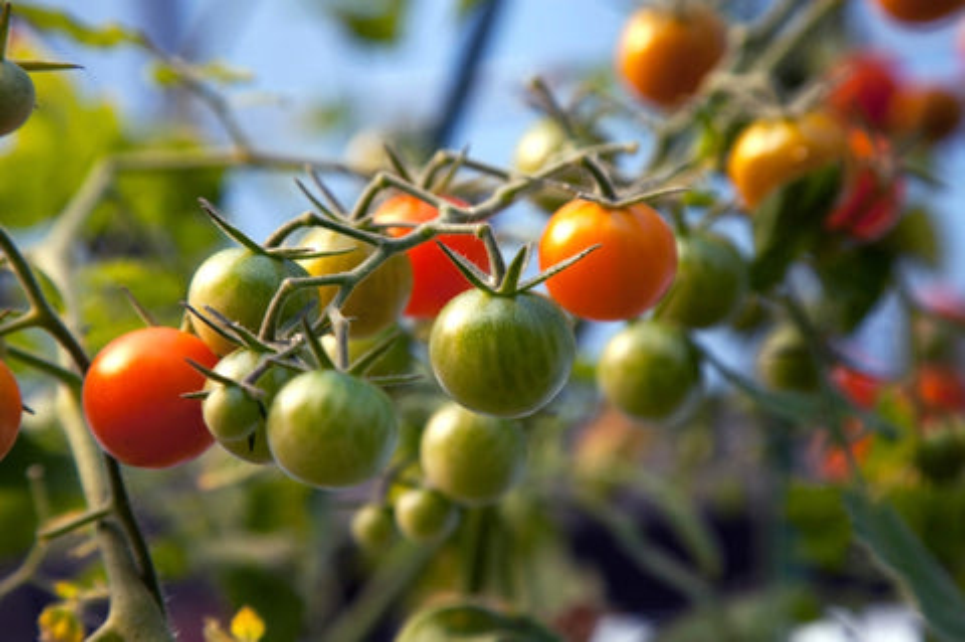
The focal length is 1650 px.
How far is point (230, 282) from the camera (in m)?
0.30
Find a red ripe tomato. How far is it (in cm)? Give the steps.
Location: (149, 397)
Edges: (145, 467), (155, 327)
Apparent size = sqrt((155 - 145)^2 + (467 - 327)^2) = 140 px
True size ≈ 2.7 cm
Depth = focal length * true size / apparent size = 1650 * 2.7 / 140 = 31.8 cm
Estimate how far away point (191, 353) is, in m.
0.31
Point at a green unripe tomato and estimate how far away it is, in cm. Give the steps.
Location: (501, 351)
Edges: (429, 345), (573, 357)
Apparent size = sqrt((573 - 429)^2 + (357 - 345)^2) = 144 px
True size ≈ 2.7 cm
Depth = focal length * true size / apparent size = 1650 * 2.7 / 144 = 30.9 cm
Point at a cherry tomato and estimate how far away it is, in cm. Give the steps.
Location: (612, 262)
Edges: (539, 252), (676, 266)
Apparent size = sqrt((676 - 539)^2 + (266 - 252)^2) = 138 px
True size ≈ 2.8 cm
Depth = focal length * true size / apparent size = 1650 * 2.8 / 138 = 33.5 cm
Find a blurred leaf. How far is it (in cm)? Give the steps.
Location: (791, 224)
Edges: (752, 286), (831, 166)
Apparent size = sqrt((831 - 752)^2 + (286 - 166)^2) = 144 px
True size ≈ 3.7 cm
Depth = focal length * true size / apparent size = 1650 * 3.7 / 144 = 42.4 cm
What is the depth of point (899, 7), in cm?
55.7
